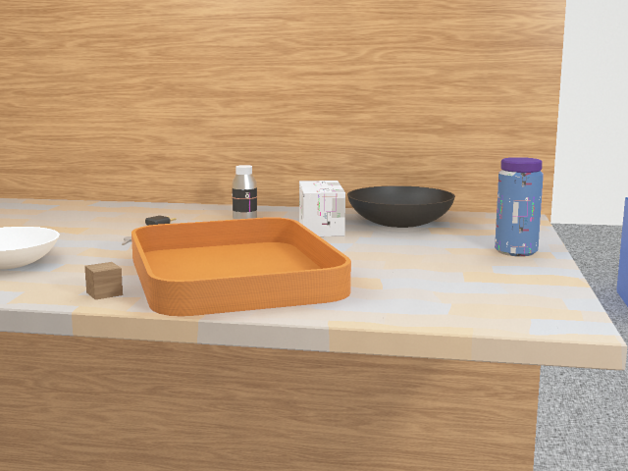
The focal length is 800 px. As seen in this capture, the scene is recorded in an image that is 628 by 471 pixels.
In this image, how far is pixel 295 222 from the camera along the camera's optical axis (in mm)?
1225

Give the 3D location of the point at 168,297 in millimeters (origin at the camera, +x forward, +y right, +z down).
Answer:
(920, -170, 73)

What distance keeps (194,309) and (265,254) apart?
278 mm

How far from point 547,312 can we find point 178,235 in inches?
22.13

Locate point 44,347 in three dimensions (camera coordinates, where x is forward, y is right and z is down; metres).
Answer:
(1.722, -0.590, 0.246)

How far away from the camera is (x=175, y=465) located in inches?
68.43

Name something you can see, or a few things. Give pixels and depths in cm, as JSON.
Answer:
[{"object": "jar", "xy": [518, 206], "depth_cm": 116.9}, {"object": "bowl", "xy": [400, 196], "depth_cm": 149.4}, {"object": "bottle", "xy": [244, 193], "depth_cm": 142.7}, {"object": "tray", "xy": [236, 257], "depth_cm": 117.1}]

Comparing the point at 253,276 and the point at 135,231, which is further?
the point at 135,231

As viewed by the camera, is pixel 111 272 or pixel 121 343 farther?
pixel 121 343

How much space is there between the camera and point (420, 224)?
1367 mm

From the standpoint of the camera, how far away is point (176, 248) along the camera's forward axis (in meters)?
1.221

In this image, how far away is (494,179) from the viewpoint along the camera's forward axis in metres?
1.493

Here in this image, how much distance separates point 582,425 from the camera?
2548 millimetres

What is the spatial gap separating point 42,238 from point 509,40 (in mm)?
872

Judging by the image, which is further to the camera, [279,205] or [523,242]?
[279,205]

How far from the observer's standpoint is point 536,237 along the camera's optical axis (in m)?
1.188

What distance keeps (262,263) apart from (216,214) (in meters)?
0.376

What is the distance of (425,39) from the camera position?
145.4 centimetres
